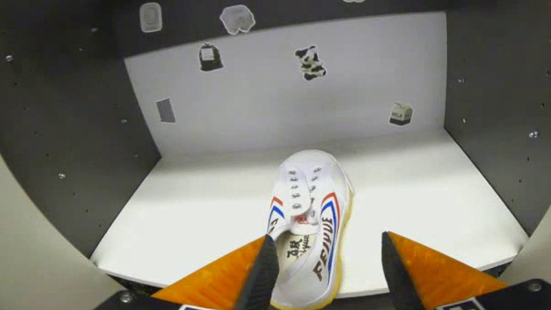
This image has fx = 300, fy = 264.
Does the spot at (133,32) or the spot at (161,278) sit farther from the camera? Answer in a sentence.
Between the spot at (133,32) and the spot at (161,278), the one lying at greater depth is the spot at (133,32).

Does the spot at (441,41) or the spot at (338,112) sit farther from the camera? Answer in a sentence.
Between the spot at (441,41) and the spot at (338,112), the one lying at greater depth is the spot at (338,112).

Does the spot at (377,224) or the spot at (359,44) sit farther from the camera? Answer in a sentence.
Between the spot at (377,224) and the spot at (359,44), the one lying at greater depth is the spot at (359,44).

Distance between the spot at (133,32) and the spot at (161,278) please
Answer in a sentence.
A string stretched from the spot at (133,32) to the spot at (161,278) would measure 40.3cm.

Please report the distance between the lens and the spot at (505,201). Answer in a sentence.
Seen from the camera, the spot at (505,201) lies at a depth of 25.6cm.

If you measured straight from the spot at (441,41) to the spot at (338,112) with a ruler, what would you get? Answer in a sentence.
A straight line from the spot at (441,41) to the spot at (338,112) would be 20.7cm long.

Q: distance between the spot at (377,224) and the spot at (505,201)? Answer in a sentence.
Going straight from the spot at (377,224) to the spot at (505,201) covers 15.5cm.

